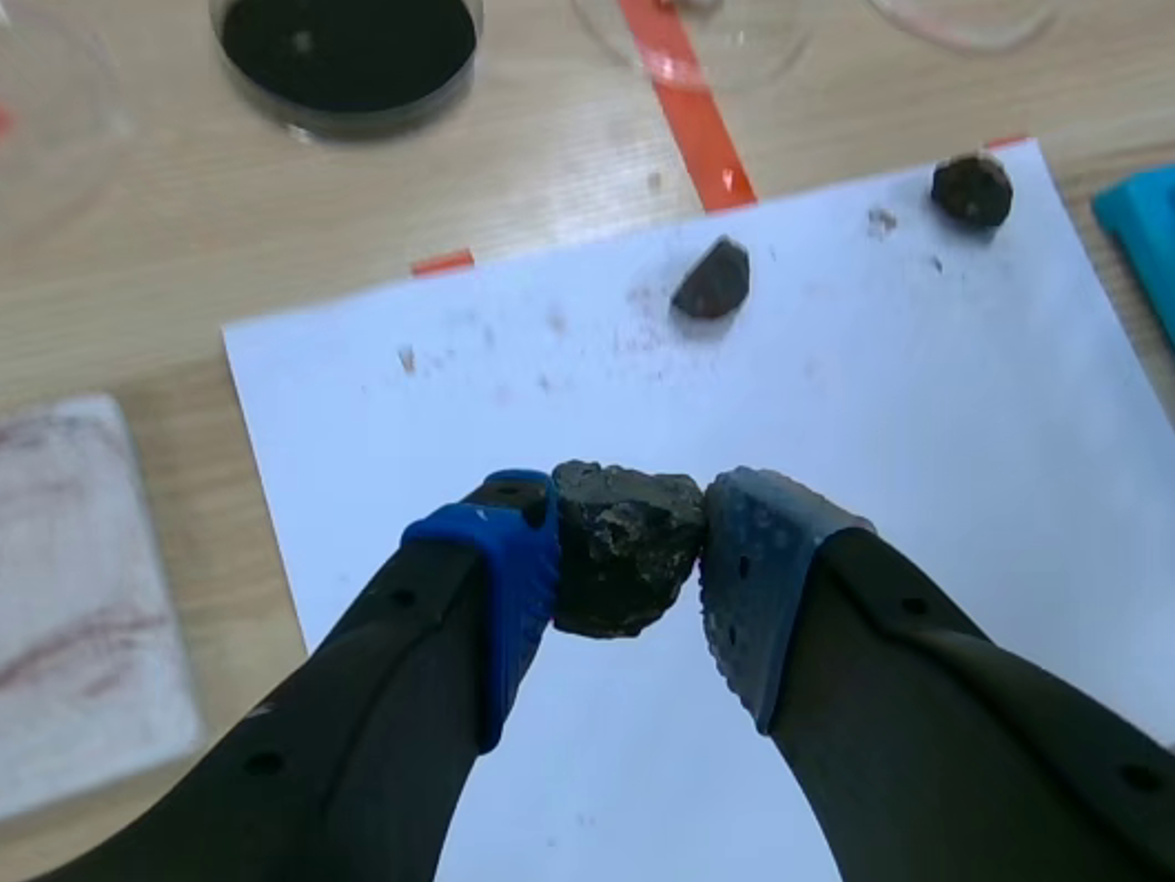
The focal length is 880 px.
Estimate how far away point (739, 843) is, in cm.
24.1
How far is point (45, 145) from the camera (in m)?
0.267
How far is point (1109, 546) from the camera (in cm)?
28.2
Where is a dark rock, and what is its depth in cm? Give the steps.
Location: (624, 546)
Opposite edges: (628, 468), (628, 637)
Apparent size = 637 - 468 = 169 px
Actual size ≈ 2.9 cm
Depth = focal length · actual size / apparent size = 880 · 2.9 / 169 = 15.1 cm
